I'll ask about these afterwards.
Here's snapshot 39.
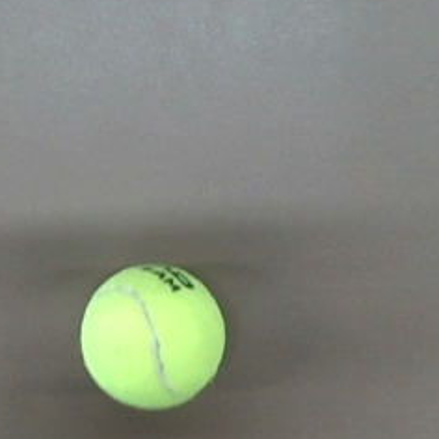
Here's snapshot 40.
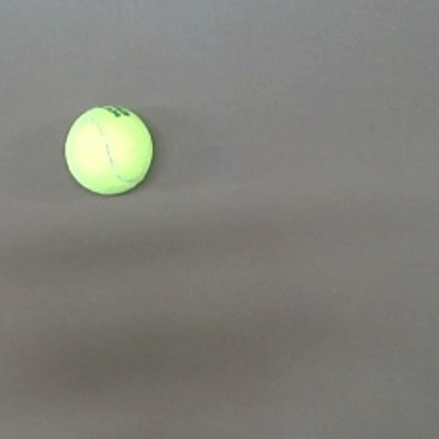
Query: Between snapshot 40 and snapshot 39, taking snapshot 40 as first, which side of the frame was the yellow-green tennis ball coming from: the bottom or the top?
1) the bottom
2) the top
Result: 2
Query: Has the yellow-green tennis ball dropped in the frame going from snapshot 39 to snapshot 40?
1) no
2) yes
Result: 1
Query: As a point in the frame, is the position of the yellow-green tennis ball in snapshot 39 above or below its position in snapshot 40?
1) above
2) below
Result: 2
